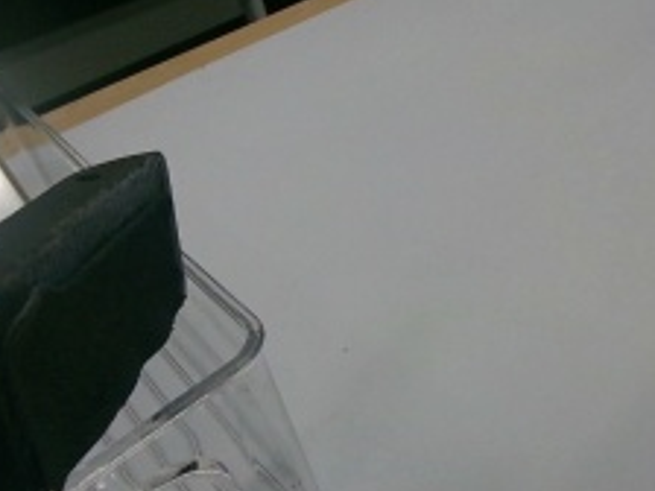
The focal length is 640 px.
distance camera the spot at column 369, row 486
a) 19 cm
b) 33 cm
c) 59 cm
-> a)
distance camera the spot at column 527, row 185
a) 188 cm
b) 99 cm
c) 53 cm
d) 28 cm
-> d)
Let me know the depth of the spot at column 203, row 390.
a) 14 cm
b) 10 cm
c) 7 cm
-> a)
